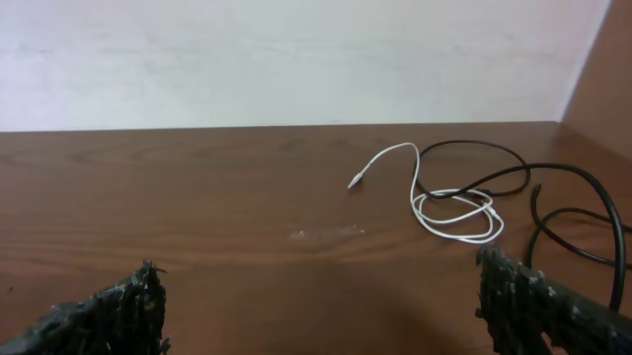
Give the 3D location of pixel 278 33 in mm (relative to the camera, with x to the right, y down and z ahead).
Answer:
(-56, -236, 527)

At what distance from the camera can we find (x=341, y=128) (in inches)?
23.74

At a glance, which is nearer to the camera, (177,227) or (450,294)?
(450,294)

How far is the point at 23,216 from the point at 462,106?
2.313 ft

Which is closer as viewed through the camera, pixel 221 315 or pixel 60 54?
pixel 221 315

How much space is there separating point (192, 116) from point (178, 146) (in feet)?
0.263

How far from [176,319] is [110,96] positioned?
18.09 inches

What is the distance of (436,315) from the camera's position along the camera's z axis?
0.893 feet

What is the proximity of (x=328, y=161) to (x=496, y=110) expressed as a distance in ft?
1.239

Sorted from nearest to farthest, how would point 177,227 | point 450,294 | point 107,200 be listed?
1. point 450,294
2. point 177,227
3. point 107,200

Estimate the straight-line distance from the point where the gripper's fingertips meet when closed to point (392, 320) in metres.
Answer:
0.205

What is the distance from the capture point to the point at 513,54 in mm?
571

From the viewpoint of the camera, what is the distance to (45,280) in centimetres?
30.0

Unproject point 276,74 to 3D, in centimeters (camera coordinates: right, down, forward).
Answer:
(-6.5, -17.8, 56.1)

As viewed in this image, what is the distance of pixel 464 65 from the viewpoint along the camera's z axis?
57.6 cm

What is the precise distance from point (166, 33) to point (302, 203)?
0.366m

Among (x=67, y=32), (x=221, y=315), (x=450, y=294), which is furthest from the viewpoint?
(x=67, y=32)

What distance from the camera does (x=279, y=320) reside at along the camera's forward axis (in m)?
0.267

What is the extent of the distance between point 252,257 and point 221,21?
1.278 feet

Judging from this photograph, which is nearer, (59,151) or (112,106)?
(59,151)

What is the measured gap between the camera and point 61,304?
0.278 meters

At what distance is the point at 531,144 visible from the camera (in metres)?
0.550

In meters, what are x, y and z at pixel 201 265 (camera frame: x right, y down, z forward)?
(-0.110, 0.089, 0.317)

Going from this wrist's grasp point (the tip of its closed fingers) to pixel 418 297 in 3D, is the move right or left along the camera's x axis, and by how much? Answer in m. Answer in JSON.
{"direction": "right", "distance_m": 0.095}

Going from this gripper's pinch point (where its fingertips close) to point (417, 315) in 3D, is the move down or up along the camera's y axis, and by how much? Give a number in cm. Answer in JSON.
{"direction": "down", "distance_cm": 8.4}

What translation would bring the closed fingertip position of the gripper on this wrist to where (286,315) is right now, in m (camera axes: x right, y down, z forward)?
(-0.022, 0.084, 0.177)

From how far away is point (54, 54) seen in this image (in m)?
0.518
